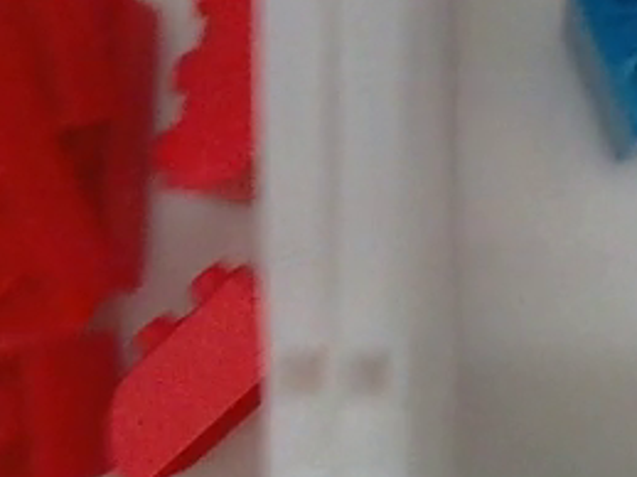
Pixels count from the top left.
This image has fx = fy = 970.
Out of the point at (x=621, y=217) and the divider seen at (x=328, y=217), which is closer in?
divider seen at (x=328, y=217)
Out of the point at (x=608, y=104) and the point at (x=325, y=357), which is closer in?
point at (x=325, y=357)
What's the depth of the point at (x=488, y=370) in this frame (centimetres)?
20.7
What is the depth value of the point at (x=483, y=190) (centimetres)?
20.9
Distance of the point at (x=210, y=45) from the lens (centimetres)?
19.3
